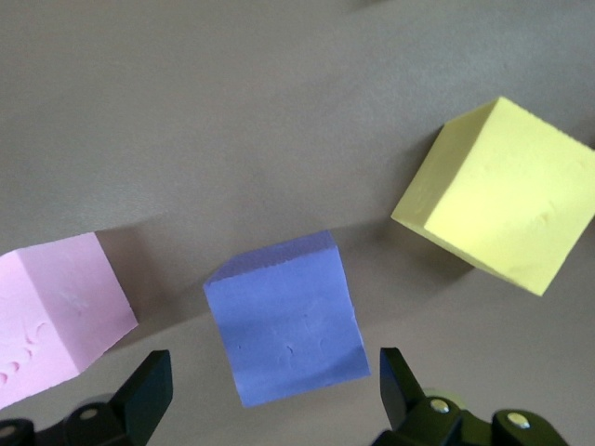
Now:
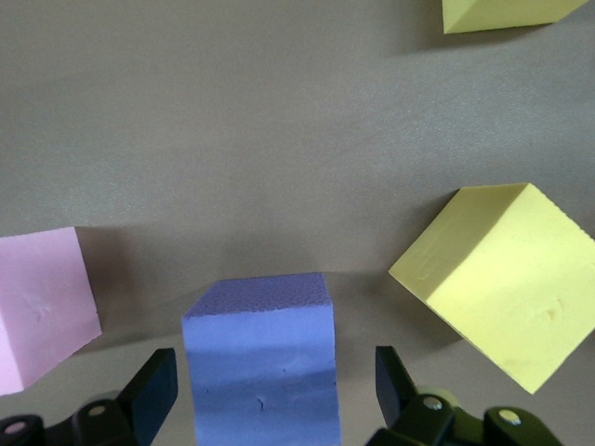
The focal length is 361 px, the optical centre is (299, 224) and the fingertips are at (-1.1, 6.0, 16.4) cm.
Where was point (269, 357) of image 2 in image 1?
[289, 306]
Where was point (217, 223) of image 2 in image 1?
[221, 203]
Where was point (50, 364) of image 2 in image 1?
[98, 352]
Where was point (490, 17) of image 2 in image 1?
out of view
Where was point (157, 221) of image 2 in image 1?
[167, 212]
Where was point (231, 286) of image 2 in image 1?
[246, 256]
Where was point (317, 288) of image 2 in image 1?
[323, 240]
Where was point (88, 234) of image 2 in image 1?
[108, 236]
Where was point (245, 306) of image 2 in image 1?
[259, 264]
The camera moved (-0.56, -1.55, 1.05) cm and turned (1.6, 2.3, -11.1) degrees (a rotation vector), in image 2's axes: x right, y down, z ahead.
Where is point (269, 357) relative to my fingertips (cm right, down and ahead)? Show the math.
In image 1: (289, 306)
Lens distortion: small
Without the rotation = (289, 306) rotated by (-1.6, -2.3, 11.1) degrees = (258, 312)
Shift in y = 312 - 357 = -45 px
Pixels from centre = 312 - 224 = 88 px
Depth = (focal length · move down - pixels from centre · move ahead) / shift = (361 · (-1.55) - 88 · 1.05) / (-45) = (-559.55 - 92.4) / (-45) = -651.95 / (-45) = 14.5 cm
Right of the camera = (x - centre x) · depth / focal length = (269 - 299) · 14.5 / 361 = -1.2 cm
Down from the camera = (y - centre y) · depth / focal length = (357 - 224) · 14.5 / 361 = 5.3 cm
From the fingertips = (right, down, depth) - fingertips = (-1.2, 5.3, 14.5) - (-1.1, 6.0, 16.4) = (-0.1, -0.7, -1.9) cm
Between the fingers? yes
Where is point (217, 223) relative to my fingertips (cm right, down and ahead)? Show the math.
In image 1: (221, 203)
Lens distortion: small
Without the rotation = (221, 203) rotated by (-1.6, -2.3, 11.1) degrees = (211, 197)
Shift in y = 197 - 223 = -26 px
Pixels from centre = 197 - 224 = -27 px
Depth = (focal length · move down - pixels from centre · move ahead) / shift = (361 · (-1.55) - (-27) · 1.05) / (-26) = (-559.55 - (-28.35)) / (-26) = -531.2 / (-26) = 20.4 cm
Right of the camera = (x - centre x) · depth / focal length = (217 - 299) · 20.4 / 361 = -4.6 cm
Down from the camera = (y - centre y) · depth / focal length = (223 - 224) · 20.4 / 361 = -0.1 cm
From the fingertips = (right, down, depth) - fingertips = (-4.6, -0.1, 20.4) - (-1.1, 6.0, 16.4) = (-3.5, -6.1, 4.0) cm
Between the fingers? no
